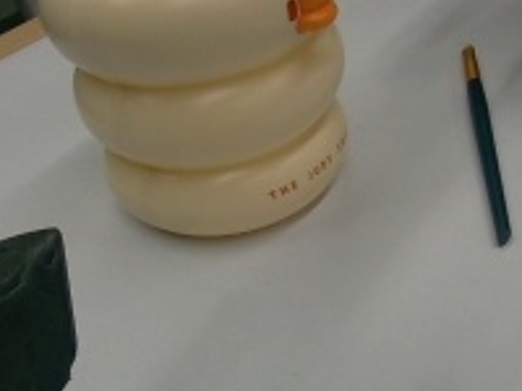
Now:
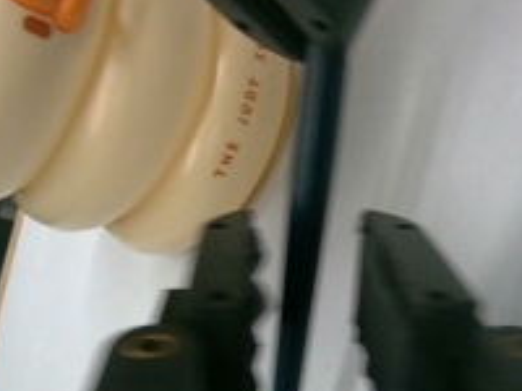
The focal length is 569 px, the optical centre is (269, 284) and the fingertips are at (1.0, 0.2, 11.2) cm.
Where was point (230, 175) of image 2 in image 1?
[277, 201]
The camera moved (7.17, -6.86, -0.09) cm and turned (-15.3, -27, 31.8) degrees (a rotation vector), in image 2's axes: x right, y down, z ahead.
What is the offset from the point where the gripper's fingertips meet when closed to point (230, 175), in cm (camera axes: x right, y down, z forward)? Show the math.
Match in image 1: (277, 201)
Lens distortion: small
Without the rotation = (277, 201) rotated by (15.3, 27, -31.8) degrees = (462, -50)
Disparity in x = 462 - 230 = 232 px
Pixels from centre = 462 - 269 = 193 px
Depth = (focal length * move right - pixels from centre * move ahead) / disparity = (569 * 7.17 - 193 * (-0.09)) / 232 = (4079.73 - (-17.37)) / 232 = 4097.1 / 232 = 17.7 cm
Right of the camera = (x - centre x) * depth / focal length = (230 - 269) * 17.7 / 569 = -1.2 cm
Down from the camera = (y - centre y) * depth / focal length = (175 - 284) * 17.7 / 569 = -3.4 cm
Offset = (right, down, depth) - fingertips = (-1.2, -3.4, 17.7) - (1.0, 0.2, 11.2) = (-2.2, -3.6, 6.5) cm
Is that point where the fingertips would close? no
